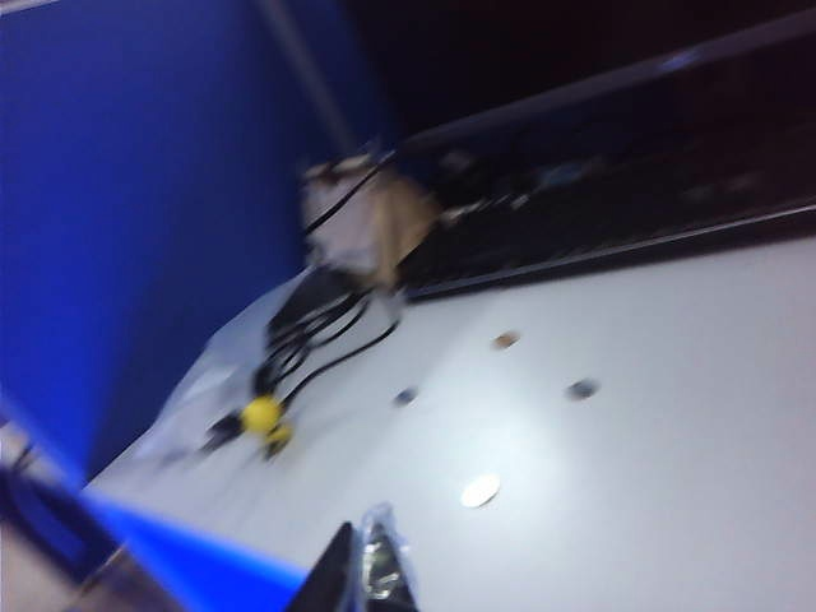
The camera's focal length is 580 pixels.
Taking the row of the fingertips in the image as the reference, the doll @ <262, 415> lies above it.
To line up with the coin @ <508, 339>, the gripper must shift right.
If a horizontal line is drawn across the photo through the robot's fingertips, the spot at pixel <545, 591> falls below it.
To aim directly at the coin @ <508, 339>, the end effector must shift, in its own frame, down.
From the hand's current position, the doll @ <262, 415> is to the left.
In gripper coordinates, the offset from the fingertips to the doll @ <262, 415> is 0.124 m left, 0.248 m down and 0.297 m forward.
